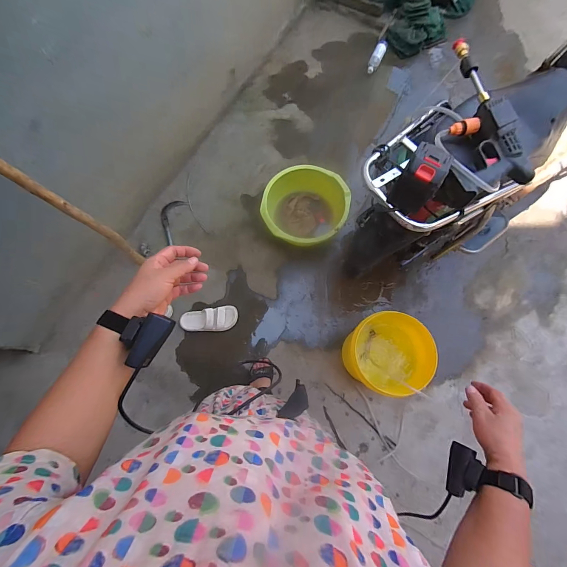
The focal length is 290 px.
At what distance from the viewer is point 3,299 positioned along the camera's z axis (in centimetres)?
125.0

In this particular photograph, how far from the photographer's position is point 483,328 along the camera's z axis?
1410 millimetres

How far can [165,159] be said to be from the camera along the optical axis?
140.8cm

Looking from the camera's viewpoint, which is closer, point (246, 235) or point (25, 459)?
point (25, 459)

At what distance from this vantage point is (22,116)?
2.763 ft

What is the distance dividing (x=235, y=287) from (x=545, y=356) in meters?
1.496

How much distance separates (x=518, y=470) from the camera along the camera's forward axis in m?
0.411

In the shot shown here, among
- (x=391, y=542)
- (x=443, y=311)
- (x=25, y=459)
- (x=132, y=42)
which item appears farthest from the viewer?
(x=443, y=311)

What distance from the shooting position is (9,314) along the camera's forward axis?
51.56 inches

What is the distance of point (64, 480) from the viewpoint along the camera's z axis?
27.4 cm

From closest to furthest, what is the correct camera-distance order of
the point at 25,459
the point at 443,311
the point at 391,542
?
1. the point at 391,542
2. the point at 25,459
3. the point at 443,311

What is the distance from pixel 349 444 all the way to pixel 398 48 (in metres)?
2.244

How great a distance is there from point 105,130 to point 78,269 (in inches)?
30.29

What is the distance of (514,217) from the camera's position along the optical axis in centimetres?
153.9

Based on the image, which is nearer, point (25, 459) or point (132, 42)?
point (25, 459)

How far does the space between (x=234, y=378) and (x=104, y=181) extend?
1039 mm

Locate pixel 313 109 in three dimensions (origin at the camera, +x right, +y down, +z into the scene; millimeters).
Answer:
(171, -1009, 1705)

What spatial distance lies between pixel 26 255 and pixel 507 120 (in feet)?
5.649

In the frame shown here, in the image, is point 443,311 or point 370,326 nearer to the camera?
point 370,326

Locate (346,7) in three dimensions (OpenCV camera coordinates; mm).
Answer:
(405, -1767, 1889)

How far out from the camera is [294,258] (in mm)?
1480

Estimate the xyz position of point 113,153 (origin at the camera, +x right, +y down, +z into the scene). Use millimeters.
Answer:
(-675, -515, 1168)

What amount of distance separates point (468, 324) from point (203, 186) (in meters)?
1.508
